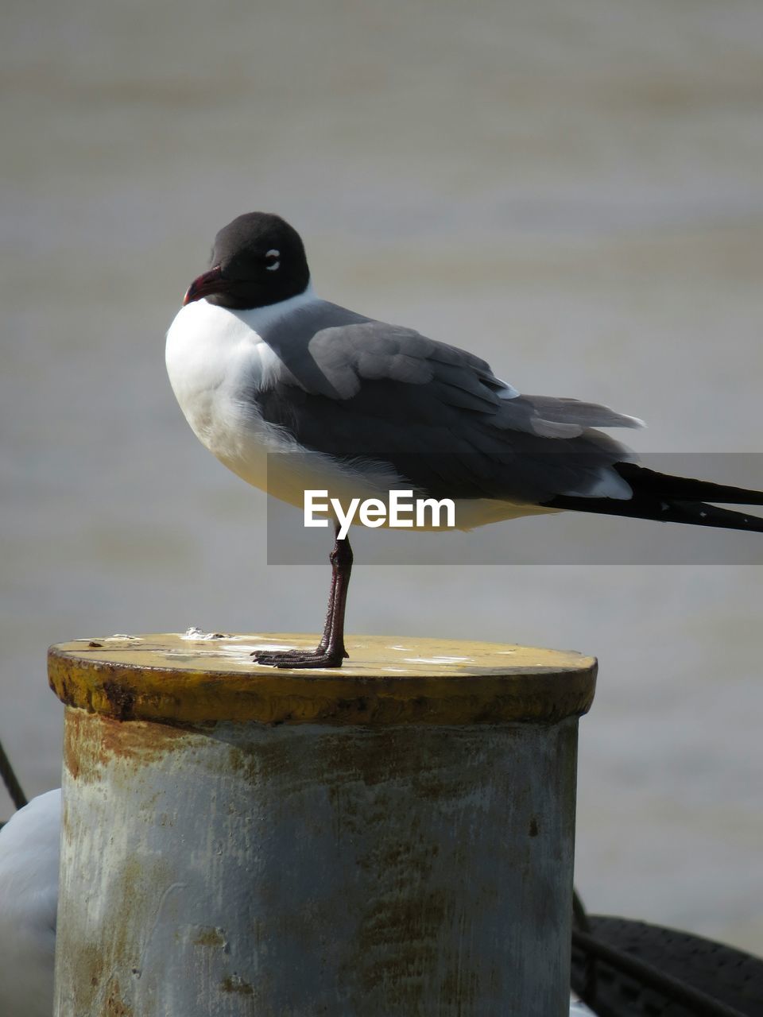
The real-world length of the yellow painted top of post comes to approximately 0.250 m.
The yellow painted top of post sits 0.861 m from the camera.
